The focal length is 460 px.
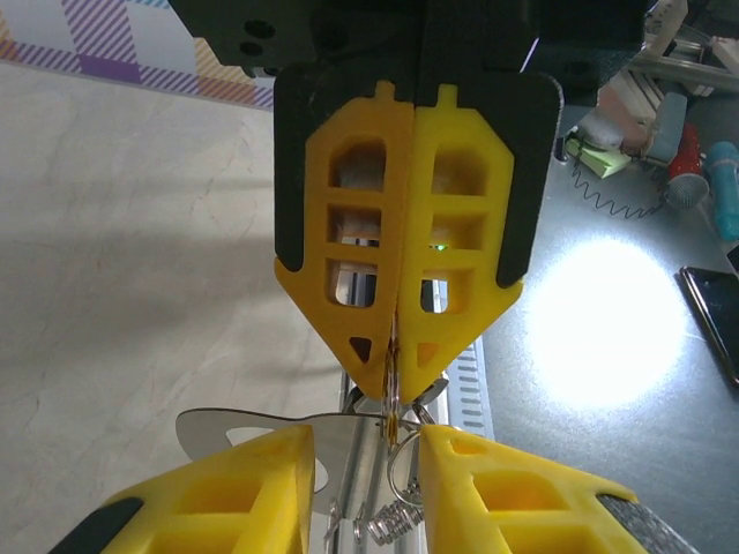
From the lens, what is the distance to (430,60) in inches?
3.11

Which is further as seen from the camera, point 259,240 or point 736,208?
point 736,208

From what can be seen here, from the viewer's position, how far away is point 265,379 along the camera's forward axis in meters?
0.394

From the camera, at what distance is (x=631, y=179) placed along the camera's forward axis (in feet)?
2.249

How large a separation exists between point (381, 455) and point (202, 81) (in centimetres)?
72.6

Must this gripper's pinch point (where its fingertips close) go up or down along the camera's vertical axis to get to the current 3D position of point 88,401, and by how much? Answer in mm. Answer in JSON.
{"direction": "down", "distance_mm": 62}

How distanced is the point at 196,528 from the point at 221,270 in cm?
41.8

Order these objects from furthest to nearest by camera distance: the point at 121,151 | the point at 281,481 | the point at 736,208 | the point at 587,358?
the point at 736,208 → the point at 121,151 → the point at 587,358 → the point at 281,481

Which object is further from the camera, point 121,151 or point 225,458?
point 121,151

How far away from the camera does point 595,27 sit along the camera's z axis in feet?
0.328

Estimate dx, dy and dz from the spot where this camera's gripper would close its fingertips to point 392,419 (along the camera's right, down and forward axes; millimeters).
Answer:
(6, -4, 6)

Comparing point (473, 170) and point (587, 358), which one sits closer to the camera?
point (473, 170)

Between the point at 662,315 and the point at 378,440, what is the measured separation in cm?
54.2

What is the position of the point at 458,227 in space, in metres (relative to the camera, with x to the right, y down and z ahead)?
(0.019, -0.010, 0.092)

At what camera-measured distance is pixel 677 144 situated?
709 millimetres

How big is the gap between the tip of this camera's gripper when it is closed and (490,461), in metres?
0.028

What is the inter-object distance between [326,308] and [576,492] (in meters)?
0.053

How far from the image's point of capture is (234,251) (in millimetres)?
475

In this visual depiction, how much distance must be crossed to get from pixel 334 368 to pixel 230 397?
93 millimetres

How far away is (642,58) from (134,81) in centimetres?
102.0

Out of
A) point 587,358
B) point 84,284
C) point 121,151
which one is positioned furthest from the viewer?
point 121,151

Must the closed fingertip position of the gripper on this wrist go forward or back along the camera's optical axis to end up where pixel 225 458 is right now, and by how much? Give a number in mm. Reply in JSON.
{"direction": "back", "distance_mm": 17}

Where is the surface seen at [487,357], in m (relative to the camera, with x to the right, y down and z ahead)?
(0.124, 0.078, 0.449)

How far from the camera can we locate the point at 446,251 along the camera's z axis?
8.9 centimetres

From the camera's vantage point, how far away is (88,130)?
54.9 cm

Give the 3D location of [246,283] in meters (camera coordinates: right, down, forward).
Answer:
(-0.116, 0.005, 0.453)

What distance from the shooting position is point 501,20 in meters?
0.077
